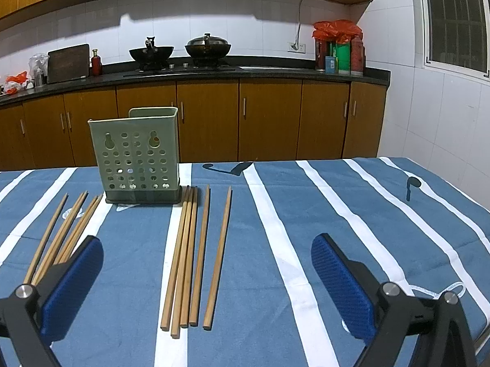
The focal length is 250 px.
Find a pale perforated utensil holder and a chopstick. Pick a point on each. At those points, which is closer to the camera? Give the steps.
Pale perforated utensil holder: pixel (136, 149), depth ~ 36.0 cm
Chopstick: pixel (209, 315), depth ~ 21.1 cm
Compare the depths: 21.1 < 36.0
Closer: chopstick
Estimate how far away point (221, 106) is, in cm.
151.9
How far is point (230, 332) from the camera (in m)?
0.194
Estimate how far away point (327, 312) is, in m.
0.202
